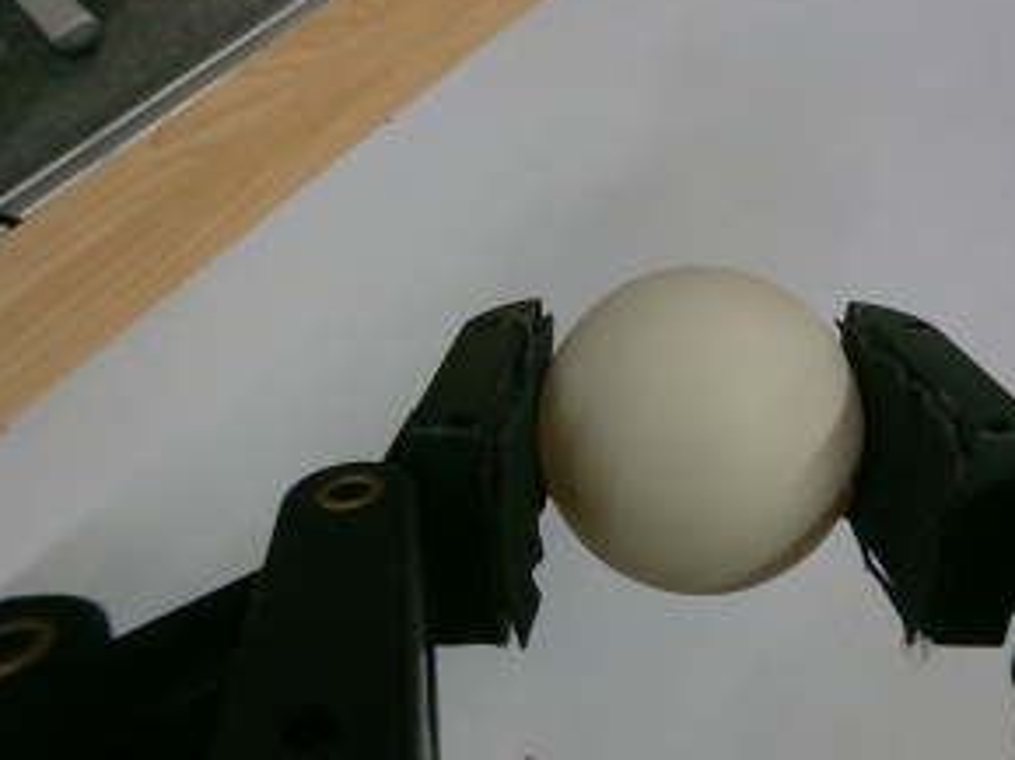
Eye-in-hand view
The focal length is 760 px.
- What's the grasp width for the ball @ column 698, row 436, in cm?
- 3.9 centimetres.
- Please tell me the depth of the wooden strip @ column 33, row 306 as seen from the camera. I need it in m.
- 0.339 metres.
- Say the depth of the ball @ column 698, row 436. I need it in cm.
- 8.5 centimetres.
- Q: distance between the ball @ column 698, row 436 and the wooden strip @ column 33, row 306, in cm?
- 37.4 centimetres.
